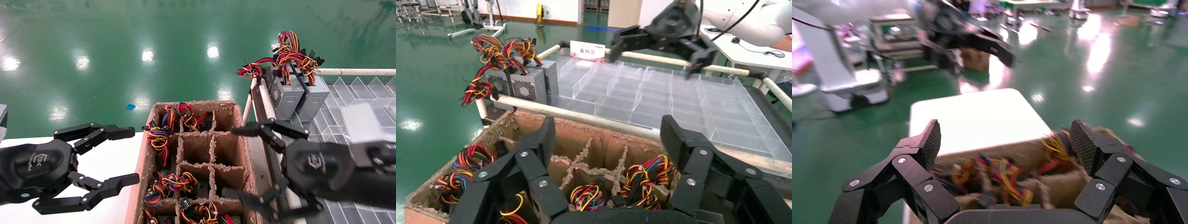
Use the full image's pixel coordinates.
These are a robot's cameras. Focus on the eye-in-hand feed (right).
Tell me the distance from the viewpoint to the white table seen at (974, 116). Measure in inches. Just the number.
37.0

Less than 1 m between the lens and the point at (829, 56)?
No.

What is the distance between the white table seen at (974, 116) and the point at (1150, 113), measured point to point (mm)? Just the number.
2086

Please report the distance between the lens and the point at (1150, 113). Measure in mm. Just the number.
2096

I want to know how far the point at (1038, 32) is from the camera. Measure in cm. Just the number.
471.2

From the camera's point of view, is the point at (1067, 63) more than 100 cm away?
Yes.

